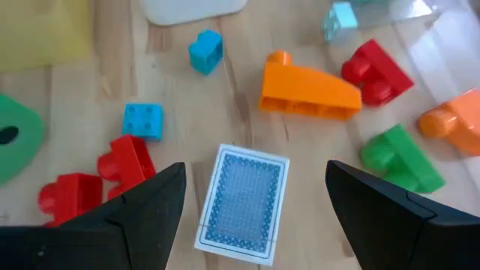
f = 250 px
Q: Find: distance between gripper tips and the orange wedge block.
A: 5.6in
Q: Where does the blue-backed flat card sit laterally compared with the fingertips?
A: left by 0.2in
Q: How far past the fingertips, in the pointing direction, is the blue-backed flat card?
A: 3.1in
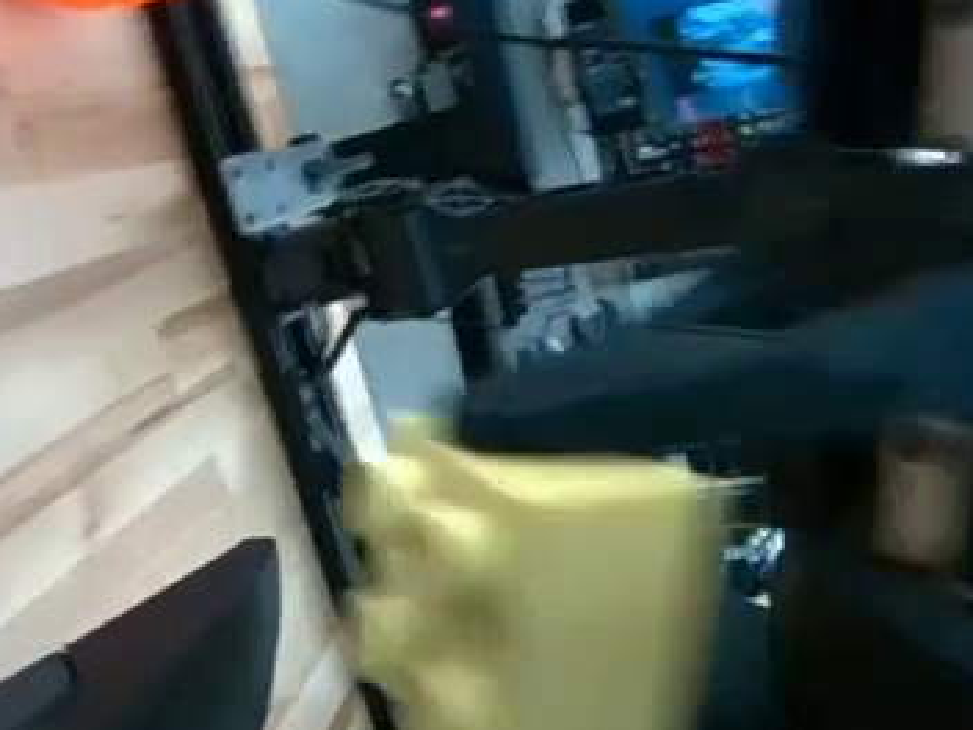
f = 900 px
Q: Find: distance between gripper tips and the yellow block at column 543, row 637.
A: 1.1in
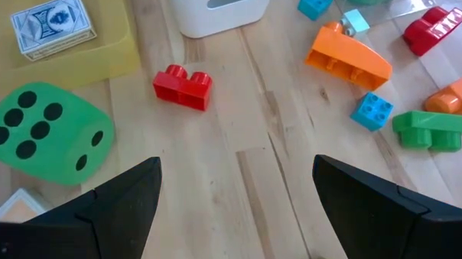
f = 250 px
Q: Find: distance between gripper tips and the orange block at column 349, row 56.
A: 10.0in
